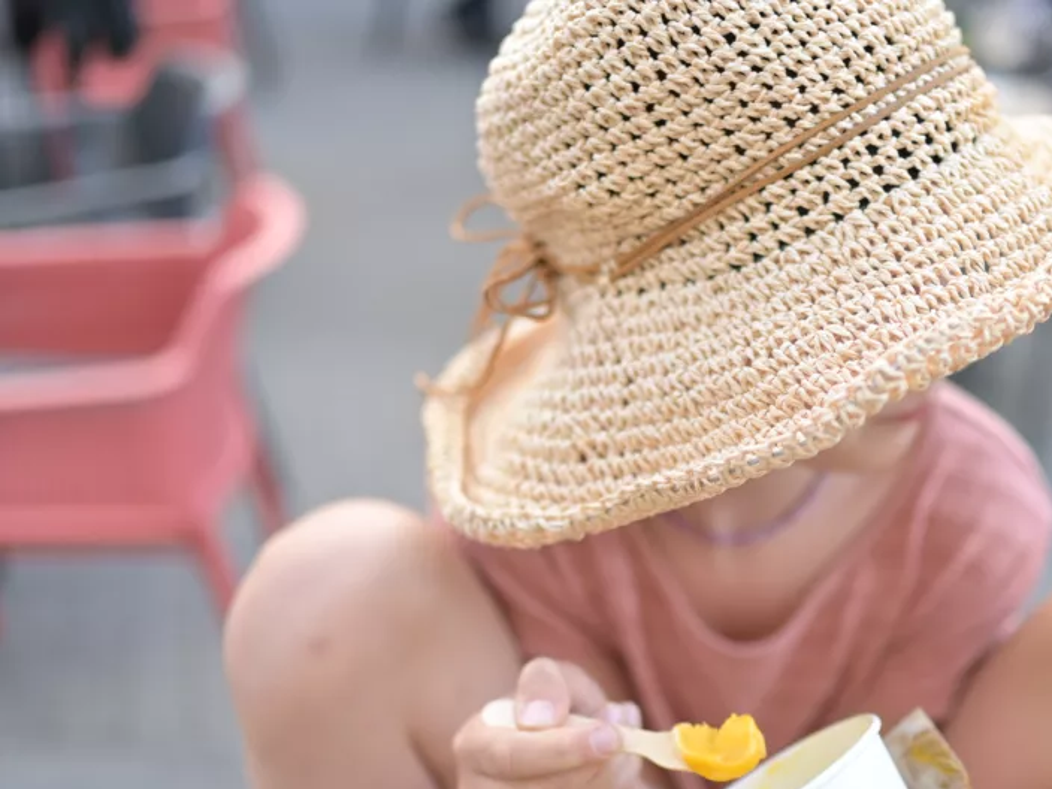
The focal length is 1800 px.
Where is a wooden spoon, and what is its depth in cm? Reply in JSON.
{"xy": [674, 743], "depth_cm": 59.8}
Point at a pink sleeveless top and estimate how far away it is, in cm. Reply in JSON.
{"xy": [848, 614], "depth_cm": 72.1}
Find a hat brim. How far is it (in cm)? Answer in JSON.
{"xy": [785, 335], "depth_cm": 59.9}
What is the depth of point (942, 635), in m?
0.724
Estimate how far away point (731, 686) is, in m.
0.718
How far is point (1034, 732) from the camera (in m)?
0.680
